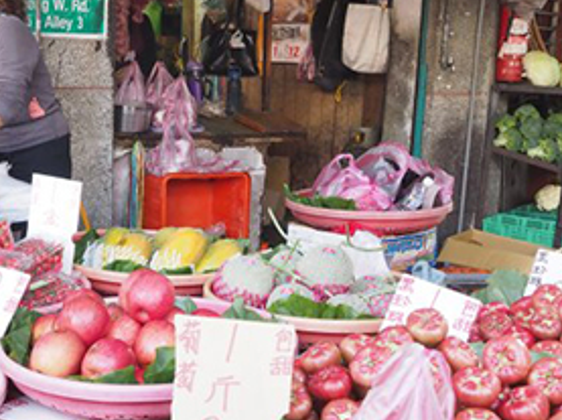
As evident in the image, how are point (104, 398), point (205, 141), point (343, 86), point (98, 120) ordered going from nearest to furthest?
point (104, 398) < point (98, 120) < point (205, 141) < point (343, 86)

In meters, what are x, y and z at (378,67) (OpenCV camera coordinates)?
(0.73, -1.08, 6.93)

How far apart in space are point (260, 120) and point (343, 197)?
104 inches

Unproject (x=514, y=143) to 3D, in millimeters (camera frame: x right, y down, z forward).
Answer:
(1791, -518, 7159)

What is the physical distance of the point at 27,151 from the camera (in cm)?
406

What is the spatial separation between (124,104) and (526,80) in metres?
3.20

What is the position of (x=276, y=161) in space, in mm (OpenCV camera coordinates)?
(-43, -413, 7614)

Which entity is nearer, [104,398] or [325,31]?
[104,398]

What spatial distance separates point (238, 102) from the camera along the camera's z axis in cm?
746

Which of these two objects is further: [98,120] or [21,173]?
[98,120]

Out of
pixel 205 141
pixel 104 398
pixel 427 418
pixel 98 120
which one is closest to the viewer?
pixel 427 418

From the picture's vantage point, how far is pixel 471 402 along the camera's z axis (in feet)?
6.23

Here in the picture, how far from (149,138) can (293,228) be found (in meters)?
2.95

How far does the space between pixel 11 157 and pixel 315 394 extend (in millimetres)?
2574

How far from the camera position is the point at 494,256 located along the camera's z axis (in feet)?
17.8

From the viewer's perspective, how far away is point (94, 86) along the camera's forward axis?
5198mm

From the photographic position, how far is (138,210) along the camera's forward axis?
5.48 meters

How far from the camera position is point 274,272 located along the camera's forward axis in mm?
2735

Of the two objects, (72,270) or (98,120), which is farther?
(98,120)

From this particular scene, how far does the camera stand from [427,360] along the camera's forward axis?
156cm

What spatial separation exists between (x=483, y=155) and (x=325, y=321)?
5.15m

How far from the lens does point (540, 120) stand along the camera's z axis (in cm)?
723

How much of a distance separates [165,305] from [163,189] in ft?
10.7
